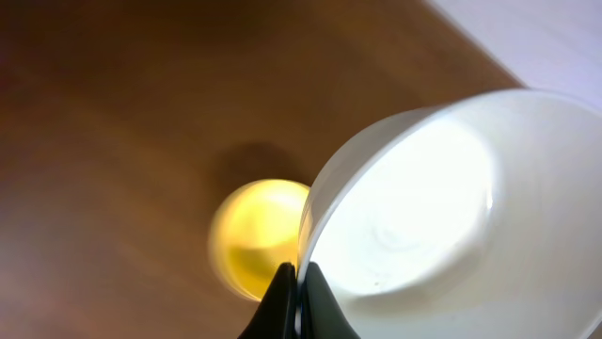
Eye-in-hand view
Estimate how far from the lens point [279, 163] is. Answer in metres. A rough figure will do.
Close to 0.37 metres.

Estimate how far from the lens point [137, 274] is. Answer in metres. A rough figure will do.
Close to 0.31 metres.

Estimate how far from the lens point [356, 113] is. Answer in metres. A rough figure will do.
Close to 0.40 metres.

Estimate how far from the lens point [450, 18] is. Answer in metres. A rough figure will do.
Close to 0.47 metres.

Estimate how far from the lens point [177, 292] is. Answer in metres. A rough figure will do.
Close to 0.31 metres.

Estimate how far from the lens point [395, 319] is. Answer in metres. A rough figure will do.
Close to 0.14 metres.

